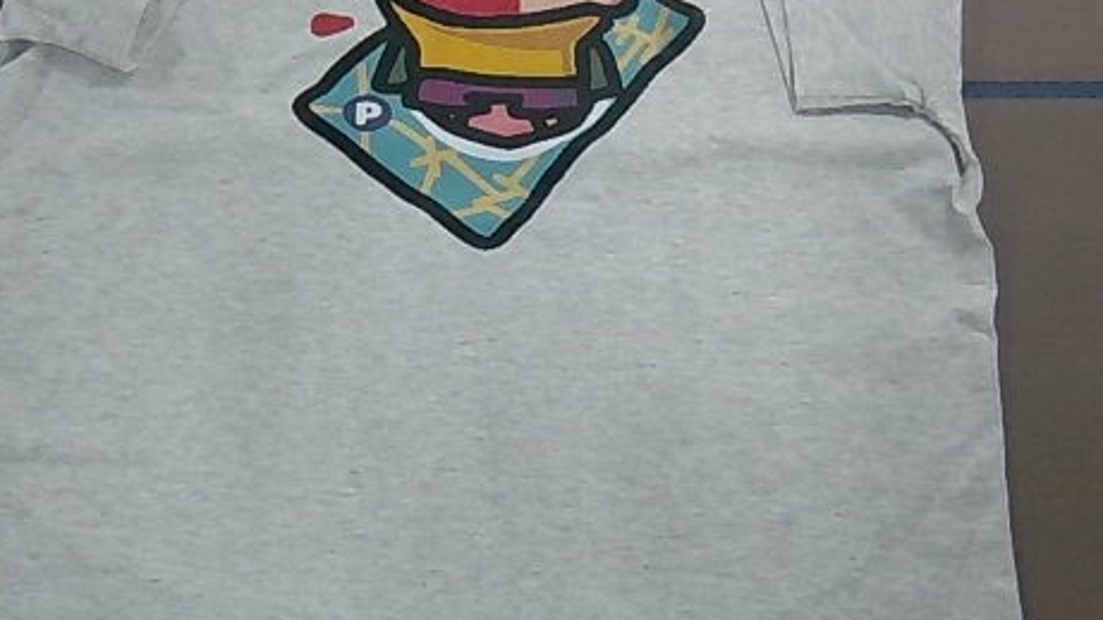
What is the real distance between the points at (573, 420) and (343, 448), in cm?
11.4
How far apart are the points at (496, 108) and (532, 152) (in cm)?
3.2
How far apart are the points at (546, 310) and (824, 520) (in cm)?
17.4
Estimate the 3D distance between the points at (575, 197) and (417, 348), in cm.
11.4
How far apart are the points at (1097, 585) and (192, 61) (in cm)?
53.6
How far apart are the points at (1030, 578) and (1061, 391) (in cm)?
9.8
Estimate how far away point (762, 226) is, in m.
0.869
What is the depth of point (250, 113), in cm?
88.7
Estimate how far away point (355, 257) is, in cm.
86.3
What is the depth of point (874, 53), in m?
0.895
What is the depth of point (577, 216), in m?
0.868
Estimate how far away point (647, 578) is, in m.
0.803
